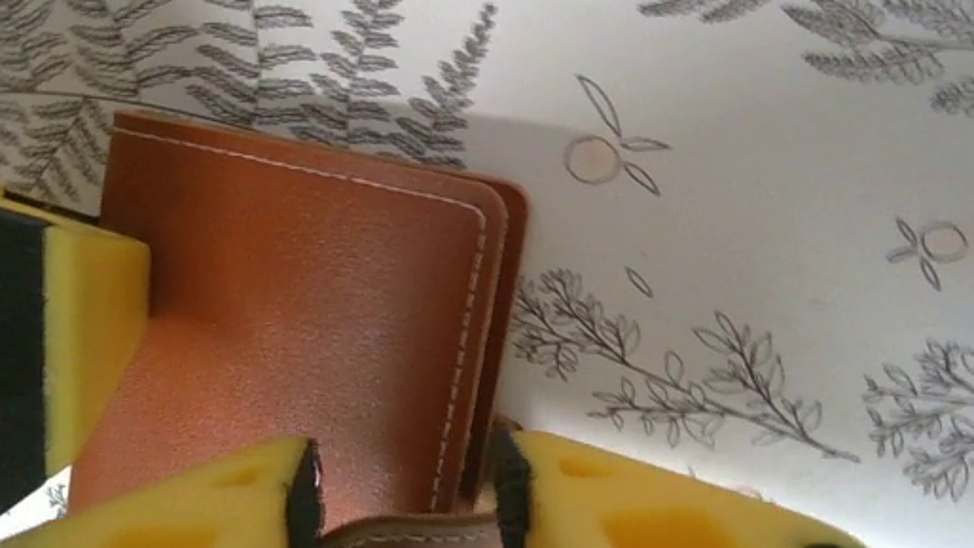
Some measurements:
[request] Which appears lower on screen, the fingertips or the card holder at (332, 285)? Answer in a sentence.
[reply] The fingertips are lower in the frame.
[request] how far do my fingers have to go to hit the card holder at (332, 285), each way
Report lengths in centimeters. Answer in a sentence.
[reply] To land the fingertips on the card holder at (332, 285), translate the gripper 1.2 centimeters left, 0.7 centimeters up and 3.2 centimeters forward.
